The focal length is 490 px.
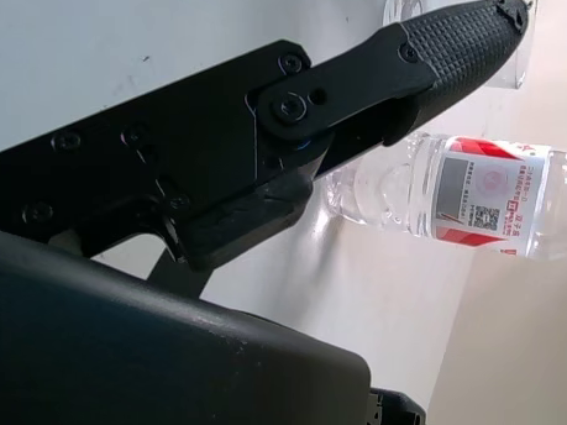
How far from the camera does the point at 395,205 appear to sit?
0.818 feet

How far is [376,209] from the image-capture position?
25.8 centimetres

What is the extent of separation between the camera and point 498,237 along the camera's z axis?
22.3 centimetres

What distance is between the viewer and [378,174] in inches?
9.98

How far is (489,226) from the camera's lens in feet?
0.728

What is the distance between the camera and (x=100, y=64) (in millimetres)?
138

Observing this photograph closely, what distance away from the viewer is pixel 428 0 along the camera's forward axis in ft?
0.940

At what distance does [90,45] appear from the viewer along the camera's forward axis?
0.135 m

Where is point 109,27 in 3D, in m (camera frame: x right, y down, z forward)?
(-0.047, -0.050, 0.139)

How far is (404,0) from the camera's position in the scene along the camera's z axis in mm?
294
